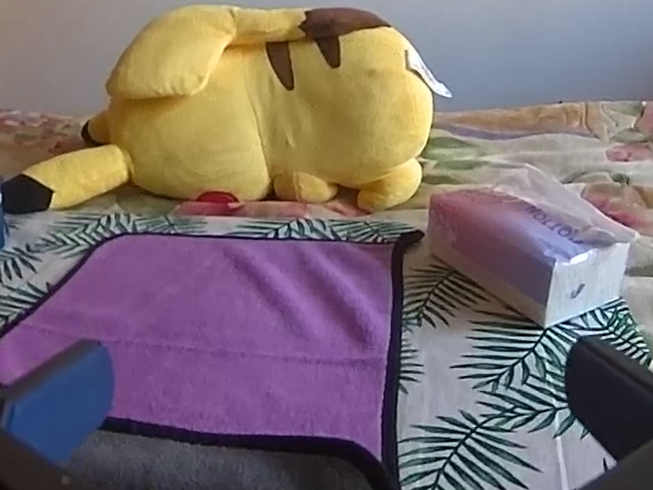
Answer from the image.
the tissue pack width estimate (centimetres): 9.6
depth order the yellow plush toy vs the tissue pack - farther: yellow plush toy
